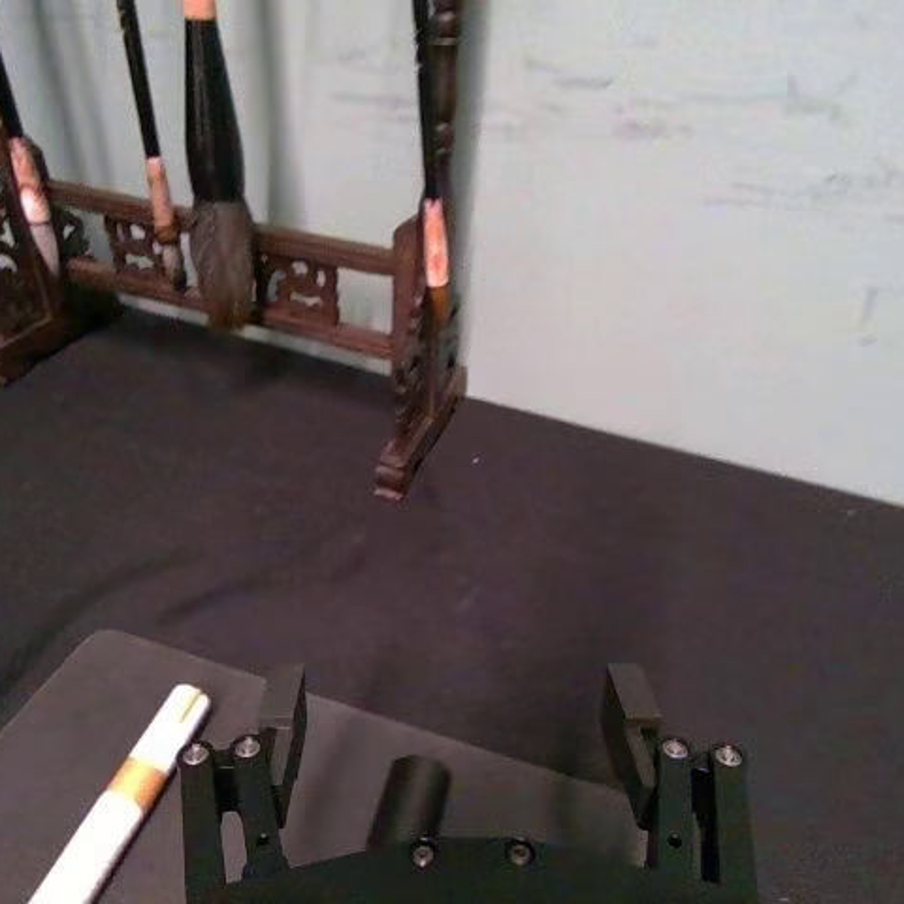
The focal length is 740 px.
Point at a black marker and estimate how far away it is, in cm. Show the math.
Pixel: (413, 801)
Endpoints: (381, 797), (442, 815)
Span in pixels = √((442 - 381)² + (815 - 797)²) = 64 px
Real span ≈ 2.0 cm
Distance from the camera = focal length · real span / span in pixels = 740 · 2.0 / 64 = 23.1 cm
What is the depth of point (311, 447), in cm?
39.8
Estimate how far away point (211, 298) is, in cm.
36.0
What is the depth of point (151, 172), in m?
0.351
